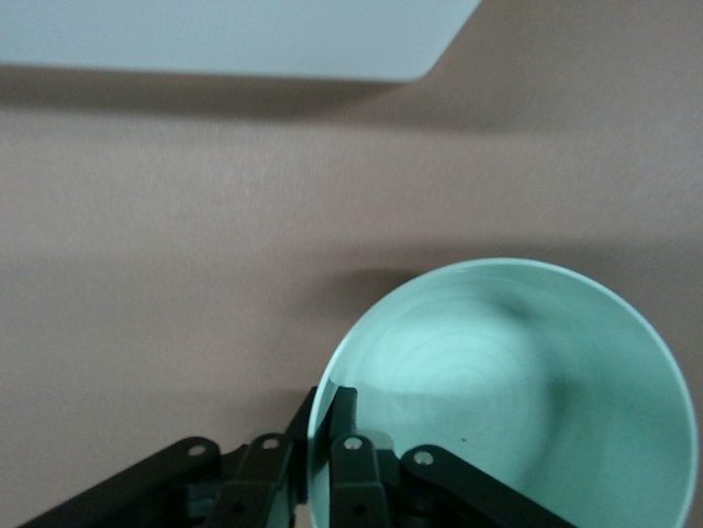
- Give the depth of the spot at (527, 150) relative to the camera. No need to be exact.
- approximately 16 cm
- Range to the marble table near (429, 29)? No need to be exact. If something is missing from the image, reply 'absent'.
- absent
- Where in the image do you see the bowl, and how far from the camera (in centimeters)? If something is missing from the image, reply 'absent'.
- (517, 385), 18 cm
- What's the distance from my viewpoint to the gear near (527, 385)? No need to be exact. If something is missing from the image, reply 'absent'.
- absent
